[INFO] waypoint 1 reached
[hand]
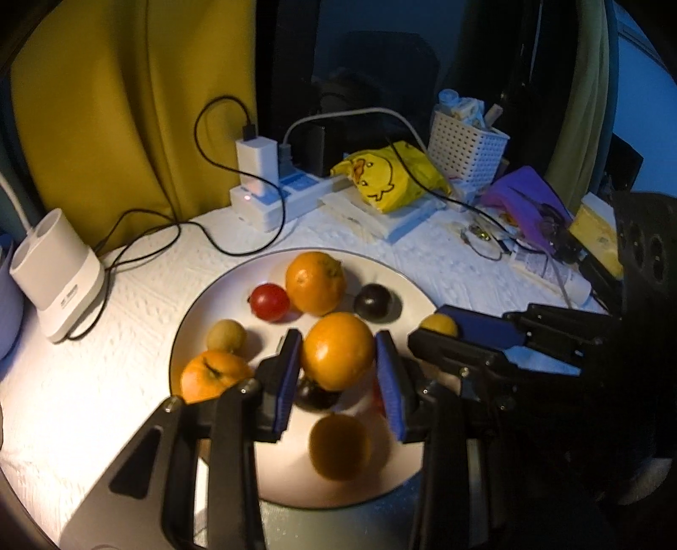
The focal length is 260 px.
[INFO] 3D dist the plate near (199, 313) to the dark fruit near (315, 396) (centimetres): 9.4
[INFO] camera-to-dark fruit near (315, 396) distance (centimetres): 12.5
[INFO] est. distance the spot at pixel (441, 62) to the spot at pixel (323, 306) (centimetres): 62.0
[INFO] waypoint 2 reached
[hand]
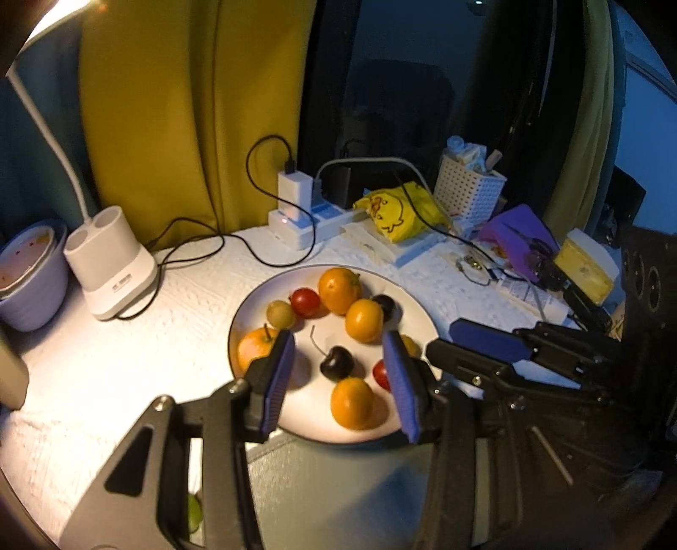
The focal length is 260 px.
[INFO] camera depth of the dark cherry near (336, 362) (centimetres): 18.4
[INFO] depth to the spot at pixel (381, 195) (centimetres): 33.1
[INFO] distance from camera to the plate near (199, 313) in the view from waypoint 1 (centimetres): 15.4
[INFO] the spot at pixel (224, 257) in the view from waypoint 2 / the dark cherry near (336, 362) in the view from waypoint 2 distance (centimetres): 20.2
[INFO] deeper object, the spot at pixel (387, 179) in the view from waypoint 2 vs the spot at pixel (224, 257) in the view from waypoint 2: spot at pixel (387, 179) in the view from waypoint 2
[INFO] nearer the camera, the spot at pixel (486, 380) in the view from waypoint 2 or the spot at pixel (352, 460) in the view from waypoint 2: spot at pixel (486, 380) in the view from waypoint 2
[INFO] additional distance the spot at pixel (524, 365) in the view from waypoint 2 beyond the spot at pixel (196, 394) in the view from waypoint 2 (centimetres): 5.5
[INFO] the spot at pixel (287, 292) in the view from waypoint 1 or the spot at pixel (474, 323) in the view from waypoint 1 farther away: spot at pixel (287, 292) in the view from waypoint 1
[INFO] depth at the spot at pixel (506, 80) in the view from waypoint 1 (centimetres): 55.8
